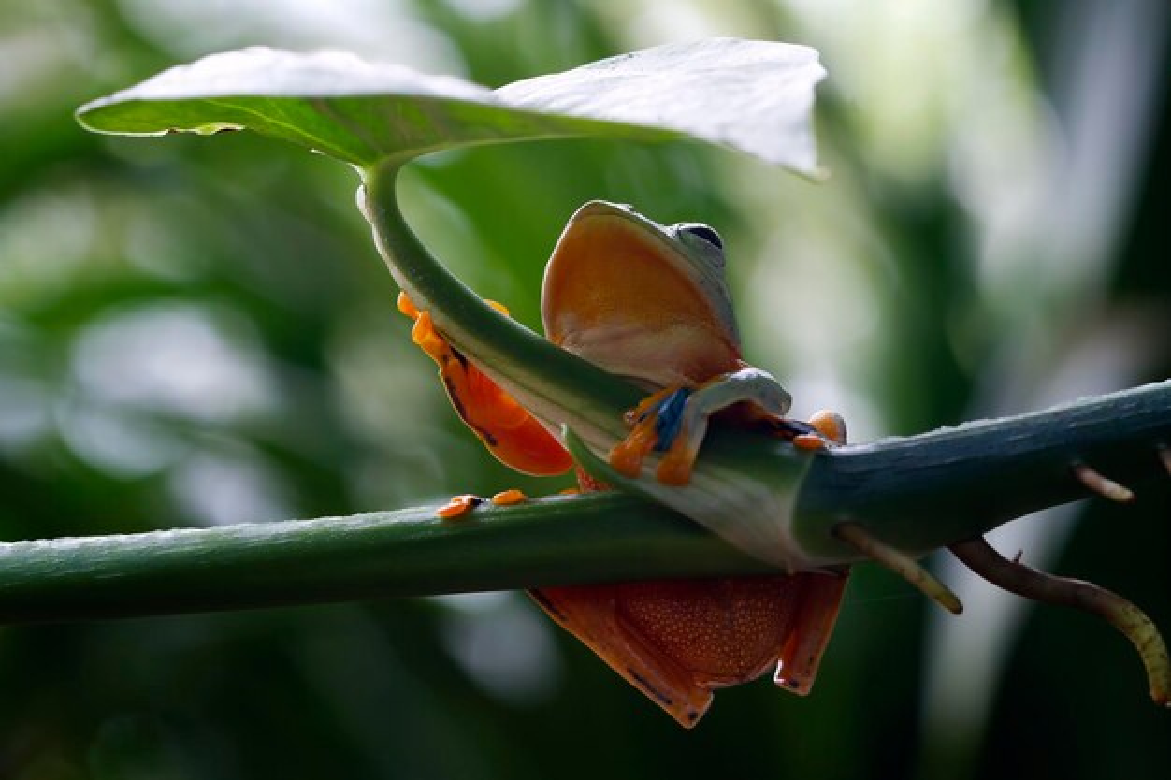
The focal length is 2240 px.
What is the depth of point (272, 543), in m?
0.246
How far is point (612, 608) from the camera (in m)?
0.281
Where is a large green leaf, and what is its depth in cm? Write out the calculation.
Pixel: (477, 113)
Edges: (79, 113), (809, 101)
Span in the image = sqrt((809 - 79)^2 + (113 - 101)^2) = 730 px
True span: about 7.5 cm
Distance = focal length * true span / span in the image = 2240 * 7.5 / 730 = 23.0 cm
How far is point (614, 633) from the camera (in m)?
0.281
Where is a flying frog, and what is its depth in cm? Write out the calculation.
Pixel: (687, 384)
Edges: (586, 204), (728, 683)
Span in the image = sqrt((728 - 586)^2 + (683 - 204)^2) = 500 px
True span: about 6.5 cm
Distance = focal length * true span / span in the image = 2240 * 6.5 / 500 = 29.1 cm
